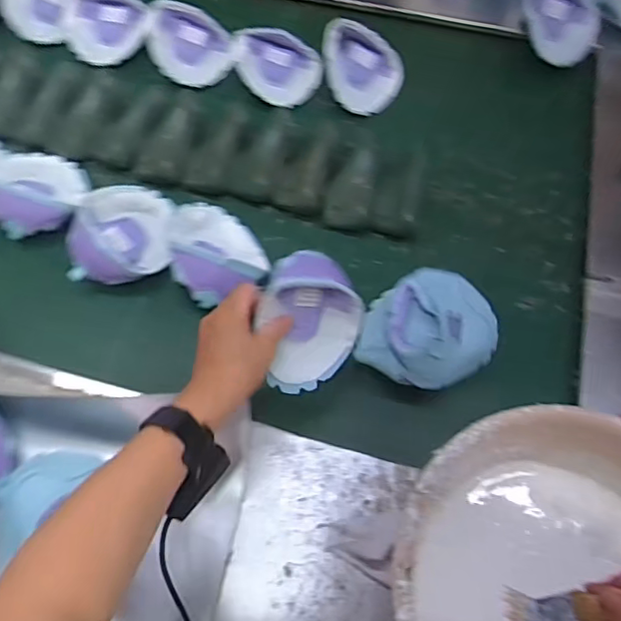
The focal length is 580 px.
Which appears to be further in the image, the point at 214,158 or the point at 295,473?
the point at 214,158

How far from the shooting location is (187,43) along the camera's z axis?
3.211 feet

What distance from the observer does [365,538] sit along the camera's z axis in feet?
1.94

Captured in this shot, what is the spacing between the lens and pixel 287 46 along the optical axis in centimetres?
93.3

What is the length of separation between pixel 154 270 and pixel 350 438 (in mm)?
399

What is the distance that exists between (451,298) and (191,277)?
1.041ft

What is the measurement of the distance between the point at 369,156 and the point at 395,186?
57 millimetres

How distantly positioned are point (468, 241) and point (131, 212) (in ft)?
1.59

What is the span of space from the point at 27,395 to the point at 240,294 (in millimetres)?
255

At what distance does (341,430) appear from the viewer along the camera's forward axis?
0.92 m

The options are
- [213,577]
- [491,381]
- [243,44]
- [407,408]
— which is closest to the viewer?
[213,577]

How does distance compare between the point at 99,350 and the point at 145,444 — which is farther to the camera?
the point at 99,350

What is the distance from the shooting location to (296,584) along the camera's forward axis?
22.45 inches

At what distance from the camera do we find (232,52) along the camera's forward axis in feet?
3.16

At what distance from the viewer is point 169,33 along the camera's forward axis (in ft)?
3.14

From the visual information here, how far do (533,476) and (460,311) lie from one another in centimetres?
19.1

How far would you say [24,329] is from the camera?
76.3 centimetres

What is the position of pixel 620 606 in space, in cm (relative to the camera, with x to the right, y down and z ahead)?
(19.8, 18.9, 37.0)

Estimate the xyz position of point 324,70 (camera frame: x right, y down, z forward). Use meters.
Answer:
(0.023, -0.385, 0.928)

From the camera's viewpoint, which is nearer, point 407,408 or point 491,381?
point 491,381

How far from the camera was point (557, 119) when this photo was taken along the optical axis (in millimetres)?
890

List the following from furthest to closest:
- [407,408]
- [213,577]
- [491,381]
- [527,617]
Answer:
[407,408]
[491,381]
[213,577]
[527,617]

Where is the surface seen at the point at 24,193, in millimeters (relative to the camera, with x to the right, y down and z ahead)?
(-398, -163, 806)
